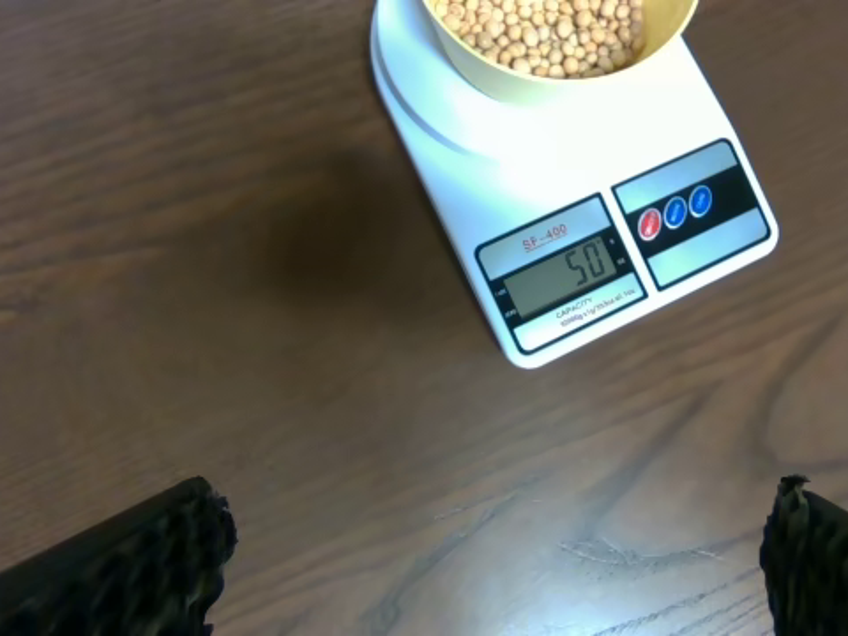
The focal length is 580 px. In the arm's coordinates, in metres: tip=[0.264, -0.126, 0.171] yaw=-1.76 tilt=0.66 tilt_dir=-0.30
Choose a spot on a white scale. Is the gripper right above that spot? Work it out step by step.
White scale: at (599, 202)
Spot straight below the gripper: (470, 466)
Gap right in the image ≈ 0.058 m
Gap up in the image ≈ 0.123 m
Image right, in the arm's axes = (cos(yaw), sin(yaw)) = (cos(-1.76), sin(-1.76)) = (-0.188, -0.982)
Image up, in the arm's axes = (-sin(yaw), cos(yaw)) = (0.982, -0.188)
Move = gap right × image right + gap up × image up = 0.058 × (-0.188, -0.982) + 0.123 × (0.982, -0.188) = (0.110, -0.080) m
New position = tip + move = (0.264, -0.126) + (0.110, -0.080) = (0.374, -0.206) m
Distance to move = √(0.110² + (-0.080)²) = 0.136 m
Lined up (within 0.02 m)? 0.136 ≥ 0.02, so no
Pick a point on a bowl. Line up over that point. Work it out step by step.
Bowl: at (506, 85)
Spot straight below the gripper: (470, 466)
Gap right in the image ≈ 0.009 m
Gap up in the image ≈ 0.150 m
Image right, in the arm's axes = (cos(yaw), sin(yaw)) = (cos(-1.76), sin(-1.76)) = (-0.188, -0.982)
Image up, in the arm's axes = (-sin(yaw), cos(yaw)) = (0.982, -0.188)
Move = gap right × image right + gap up × image up = 0.009 × (-0.188, -0.982) + 0.150 × (0.982, -0.188) = (0.146, -0.037) m
New position = tip + move = (0.264, -0.126) + (0.146, -0.037) = (0.410, -0.163) m
Distance to move = √(0.146² + (-0.037)²) = 0.151 m
Lined up to begin with (within 0.02 m)? 0.151 ≥ 0.02, so no
